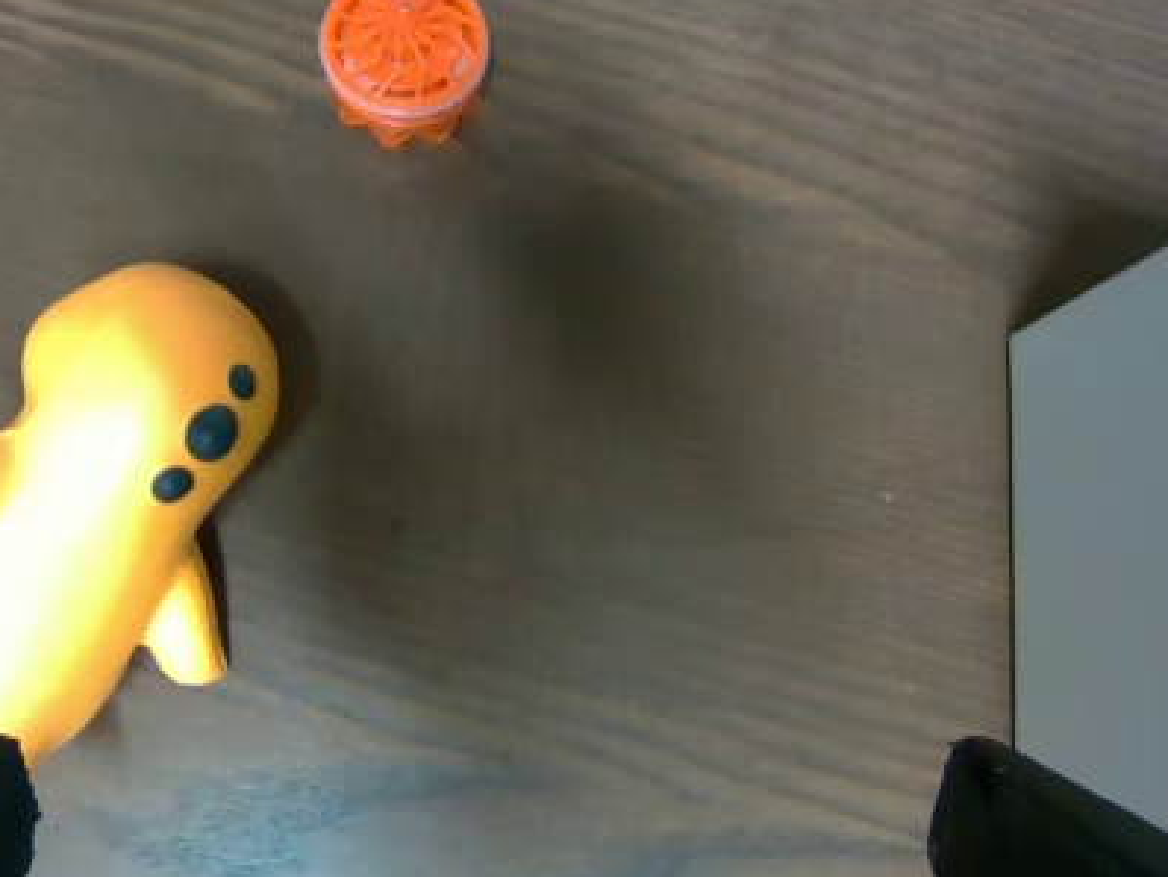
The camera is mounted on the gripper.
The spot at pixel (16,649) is 55 mm above the table.
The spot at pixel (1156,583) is 63 mm above the table.
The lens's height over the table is 277 mm.
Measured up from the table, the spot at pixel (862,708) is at 0 mm.
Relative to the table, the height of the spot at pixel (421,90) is 23 mm.
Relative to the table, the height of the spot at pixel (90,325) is 60 mm.
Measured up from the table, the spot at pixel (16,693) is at 52 mm.
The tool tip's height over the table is 177 mm.
